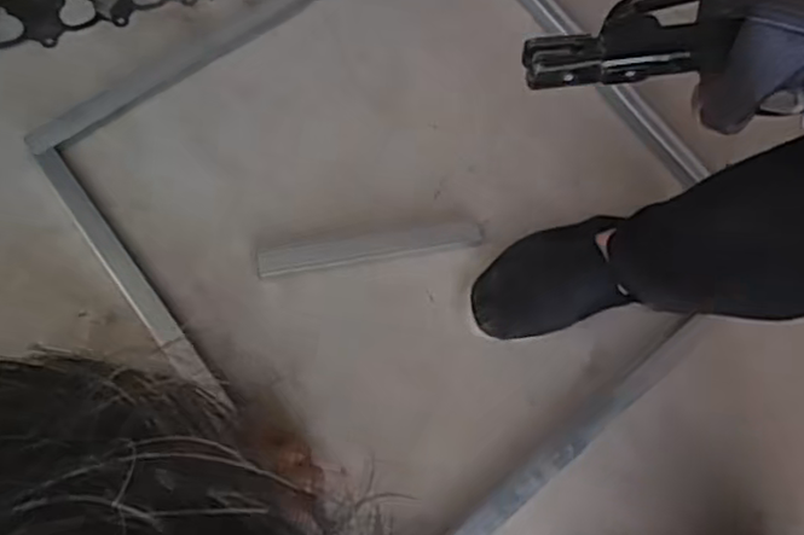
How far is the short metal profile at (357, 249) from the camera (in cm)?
80.7
